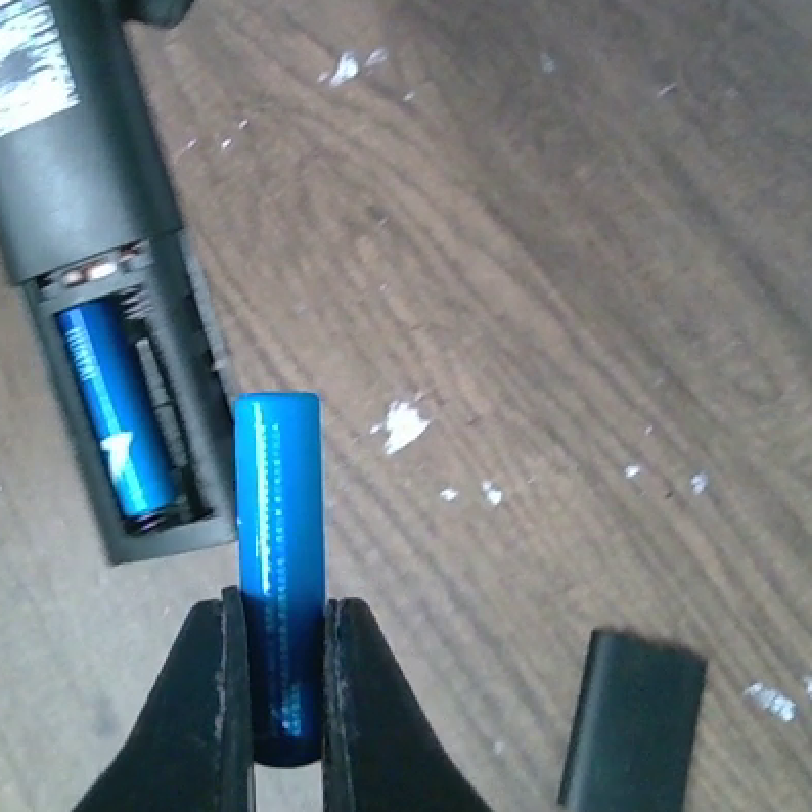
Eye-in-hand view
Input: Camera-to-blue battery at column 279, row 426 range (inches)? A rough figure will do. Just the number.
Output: 4
